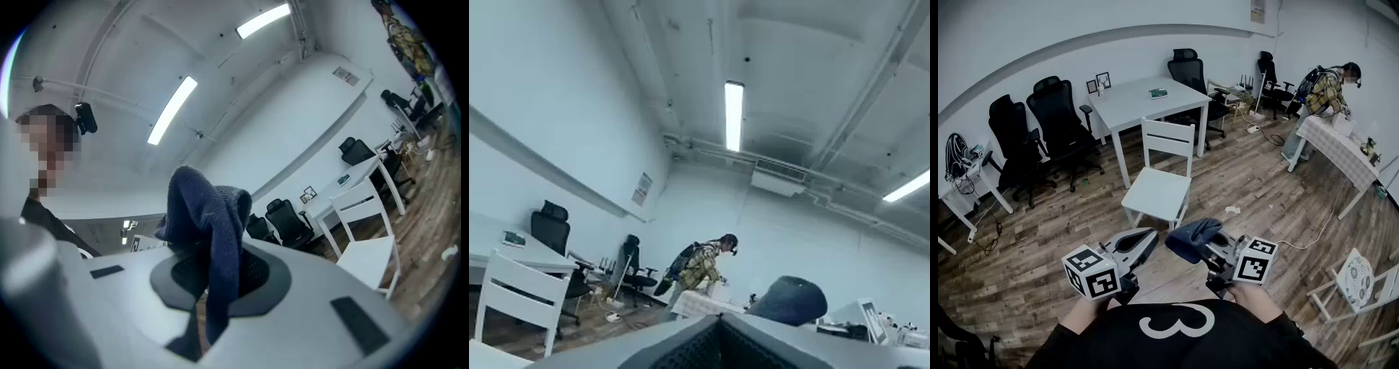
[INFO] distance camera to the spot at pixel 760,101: 8.7 feet.
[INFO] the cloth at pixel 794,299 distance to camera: 0.4 feet.
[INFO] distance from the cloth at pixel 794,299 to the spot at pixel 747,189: 12.7 feet.
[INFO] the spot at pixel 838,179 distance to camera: 8.7 feet.
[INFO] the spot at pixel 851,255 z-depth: 9.6 feet.
